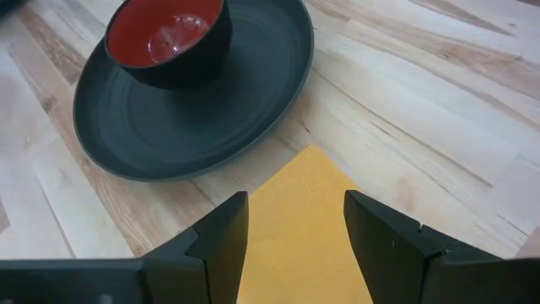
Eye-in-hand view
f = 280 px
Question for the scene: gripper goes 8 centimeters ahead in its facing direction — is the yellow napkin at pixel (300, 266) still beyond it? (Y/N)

N.

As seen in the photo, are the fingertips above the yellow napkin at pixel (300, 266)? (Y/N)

Y.

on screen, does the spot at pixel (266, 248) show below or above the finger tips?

Below.

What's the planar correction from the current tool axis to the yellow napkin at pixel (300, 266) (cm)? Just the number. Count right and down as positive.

[0.9, 7.9]

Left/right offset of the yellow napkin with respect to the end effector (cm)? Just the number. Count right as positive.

0.9

